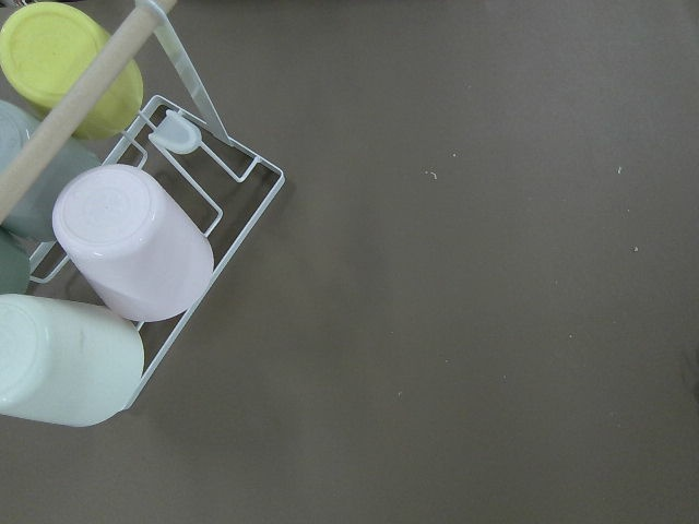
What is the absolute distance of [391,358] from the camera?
16.20 inches

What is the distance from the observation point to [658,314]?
16.71 inches

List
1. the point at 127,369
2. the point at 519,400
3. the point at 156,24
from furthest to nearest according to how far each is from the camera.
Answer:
the point at 519,400
the point at 127,369
the point at 156,24

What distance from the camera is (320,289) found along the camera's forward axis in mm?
420

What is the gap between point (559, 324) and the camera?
42.0 centimetres

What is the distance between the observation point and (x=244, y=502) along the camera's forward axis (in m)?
0.389

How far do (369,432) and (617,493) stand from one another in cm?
20.1

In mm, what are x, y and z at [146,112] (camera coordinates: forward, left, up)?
(432, 173, 129)

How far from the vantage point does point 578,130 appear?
452 millimetres

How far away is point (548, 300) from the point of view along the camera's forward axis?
42.4 cm

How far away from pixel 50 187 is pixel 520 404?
0.367 meters

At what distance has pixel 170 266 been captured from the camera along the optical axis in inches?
11.50

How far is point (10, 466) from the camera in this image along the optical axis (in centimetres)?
38.8

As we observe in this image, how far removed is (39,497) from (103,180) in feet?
0.896

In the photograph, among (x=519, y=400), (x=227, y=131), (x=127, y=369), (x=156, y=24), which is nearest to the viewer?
(x=156, y=24)

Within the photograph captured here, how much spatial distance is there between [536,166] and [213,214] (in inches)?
11.10

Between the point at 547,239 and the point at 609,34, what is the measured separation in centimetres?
21.0

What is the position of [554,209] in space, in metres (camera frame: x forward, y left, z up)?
(0.438, -0.176, 0.048)

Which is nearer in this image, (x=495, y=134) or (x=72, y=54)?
(x=72, y=54)

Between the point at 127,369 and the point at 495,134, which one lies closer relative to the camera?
the point at 127,369

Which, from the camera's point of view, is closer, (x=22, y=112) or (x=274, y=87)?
(x=22, y=112)

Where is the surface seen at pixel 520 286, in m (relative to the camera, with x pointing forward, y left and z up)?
(0.425, -0.142, -0.018)

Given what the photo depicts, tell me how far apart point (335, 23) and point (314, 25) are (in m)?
0.020
